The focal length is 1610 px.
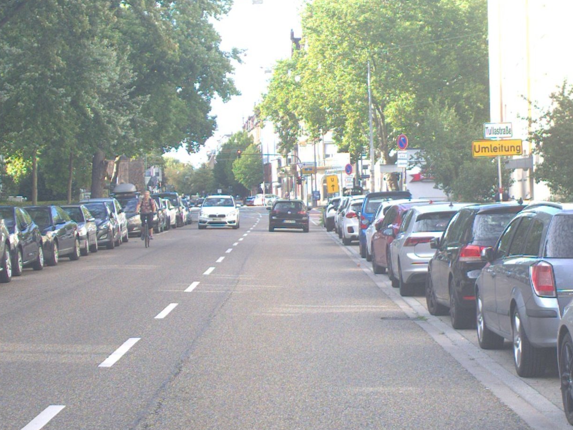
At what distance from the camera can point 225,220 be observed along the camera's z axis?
7373 cm

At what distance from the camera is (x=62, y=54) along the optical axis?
170 feet

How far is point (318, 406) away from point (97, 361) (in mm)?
3953

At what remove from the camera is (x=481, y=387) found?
1328 centimetres

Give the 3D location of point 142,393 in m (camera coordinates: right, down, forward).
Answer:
(-1.14, 1.40, 12.78)

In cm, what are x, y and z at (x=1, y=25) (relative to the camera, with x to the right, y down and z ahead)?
(-796, -525, 4500)

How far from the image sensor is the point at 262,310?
2265 centimetres

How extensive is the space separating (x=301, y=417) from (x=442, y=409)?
1200 mm

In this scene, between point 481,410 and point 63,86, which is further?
point 63,86

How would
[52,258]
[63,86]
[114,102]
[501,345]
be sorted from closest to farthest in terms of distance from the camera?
[501,345]
[52,258]
[63,86]
[114,102]

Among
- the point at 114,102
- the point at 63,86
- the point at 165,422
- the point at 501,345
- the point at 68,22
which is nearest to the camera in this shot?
the point at 165,422

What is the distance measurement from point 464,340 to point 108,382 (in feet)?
18.4

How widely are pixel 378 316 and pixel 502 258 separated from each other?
6.14 meters

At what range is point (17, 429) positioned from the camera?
1069 centimetres

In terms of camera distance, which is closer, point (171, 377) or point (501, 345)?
point (171, 377)

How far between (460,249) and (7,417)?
1058cm

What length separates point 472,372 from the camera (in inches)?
579

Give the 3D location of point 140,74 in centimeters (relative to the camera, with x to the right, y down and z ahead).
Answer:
(-694, -663, 7682)

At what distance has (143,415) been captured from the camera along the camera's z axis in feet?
37.2

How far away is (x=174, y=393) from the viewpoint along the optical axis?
12.7 m

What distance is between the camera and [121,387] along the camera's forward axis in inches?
518

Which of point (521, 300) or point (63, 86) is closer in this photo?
point (521, 300)

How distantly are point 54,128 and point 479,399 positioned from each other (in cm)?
5290
